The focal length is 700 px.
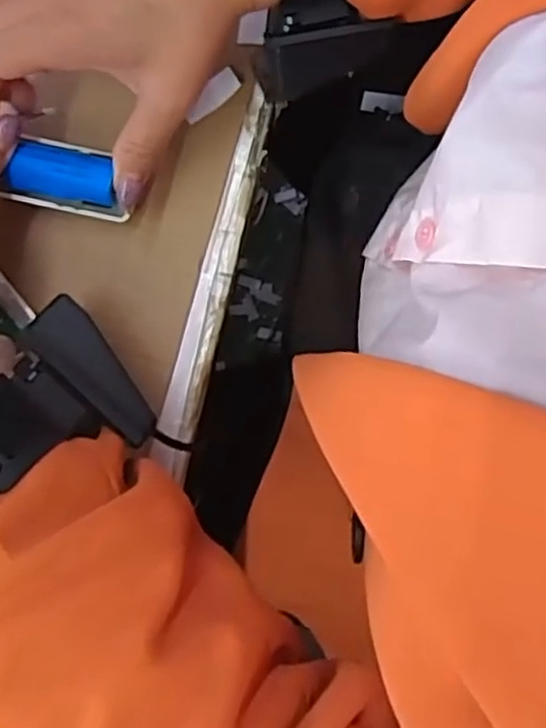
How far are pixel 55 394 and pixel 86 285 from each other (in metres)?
0.08

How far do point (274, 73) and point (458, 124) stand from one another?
0.11m

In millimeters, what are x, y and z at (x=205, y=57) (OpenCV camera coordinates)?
(-30, -137, 289)

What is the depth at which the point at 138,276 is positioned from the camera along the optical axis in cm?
36.9

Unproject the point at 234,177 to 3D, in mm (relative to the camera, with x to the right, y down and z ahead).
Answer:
(-20, -100, 359)

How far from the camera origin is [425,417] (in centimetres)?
21.9

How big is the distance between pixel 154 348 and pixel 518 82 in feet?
0.73

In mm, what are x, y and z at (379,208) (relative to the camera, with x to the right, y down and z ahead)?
(73, -108, 465)

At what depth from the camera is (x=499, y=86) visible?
0.21 m

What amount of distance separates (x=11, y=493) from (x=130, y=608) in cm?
5.5

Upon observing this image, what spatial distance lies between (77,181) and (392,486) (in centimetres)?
20.4

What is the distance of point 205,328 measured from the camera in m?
0.36

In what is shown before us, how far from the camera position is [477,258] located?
0.24 metres

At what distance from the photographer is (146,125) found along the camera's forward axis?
11.92 inches

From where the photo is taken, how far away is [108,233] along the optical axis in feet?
1.20

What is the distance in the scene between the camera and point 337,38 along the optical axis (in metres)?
0.31

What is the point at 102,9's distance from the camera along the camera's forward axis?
10.74 inches
